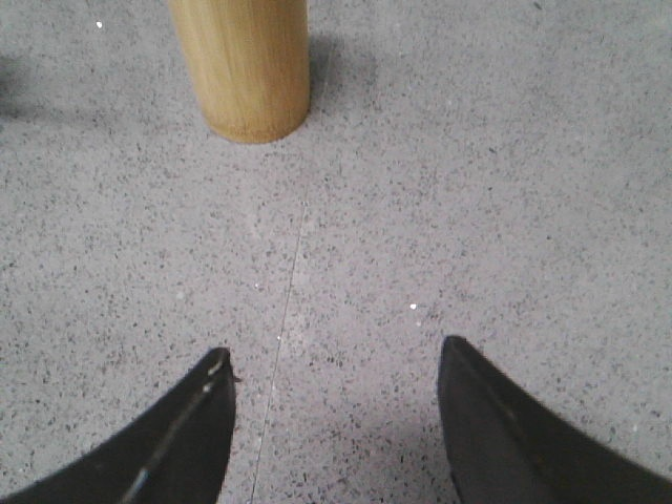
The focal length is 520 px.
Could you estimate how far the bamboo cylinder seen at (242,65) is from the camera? 29.7 cm
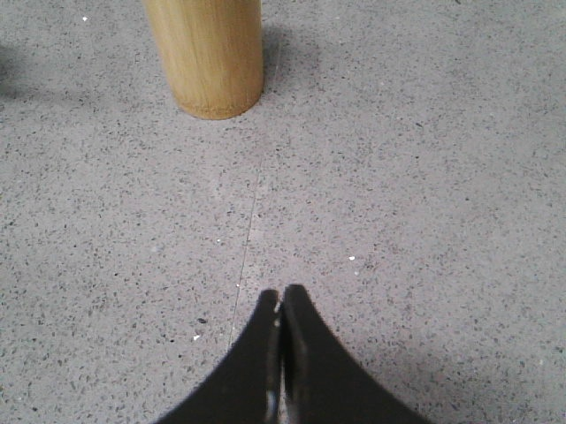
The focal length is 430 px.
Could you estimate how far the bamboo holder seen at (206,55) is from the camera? 29.6 cm
